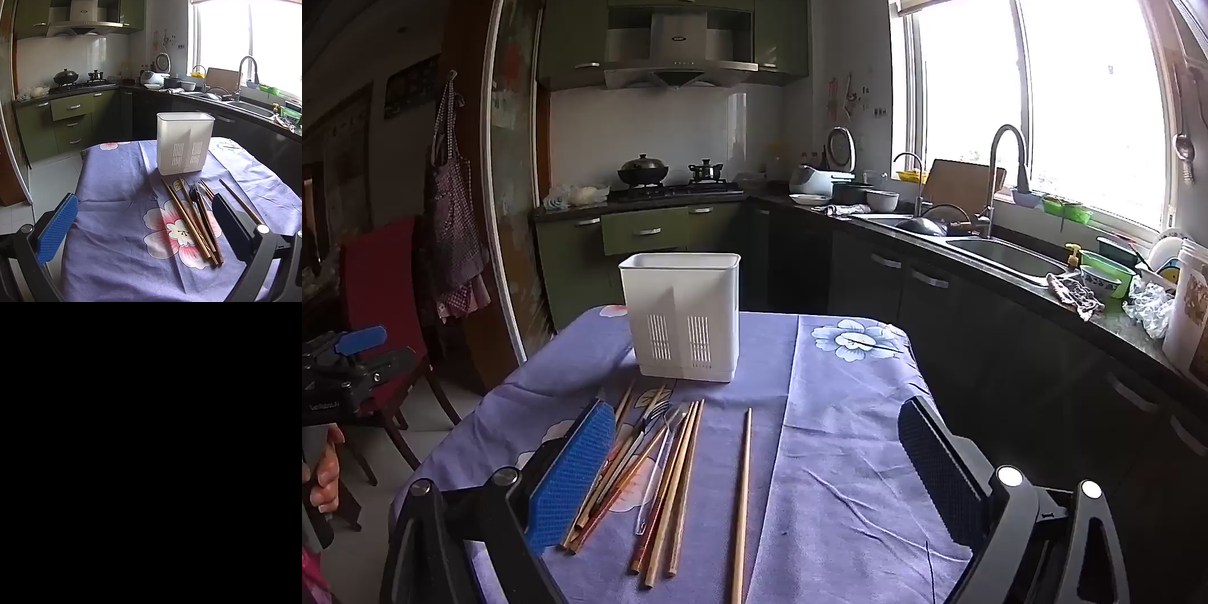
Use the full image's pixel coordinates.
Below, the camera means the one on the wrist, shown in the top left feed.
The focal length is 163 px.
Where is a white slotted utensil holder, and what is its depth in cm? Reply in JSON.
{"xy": [184, 143], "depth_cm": 39.7}
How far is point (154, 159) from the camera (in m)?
0.511
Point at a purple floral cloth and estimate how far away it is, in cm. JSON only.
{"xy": [120, 241], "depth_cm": 25.6}
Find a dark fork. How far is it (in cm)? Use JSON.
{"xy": [195, 192], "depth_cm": 35.5}
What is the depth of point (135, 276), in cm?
19.6
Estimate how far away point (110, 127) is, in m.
2.040
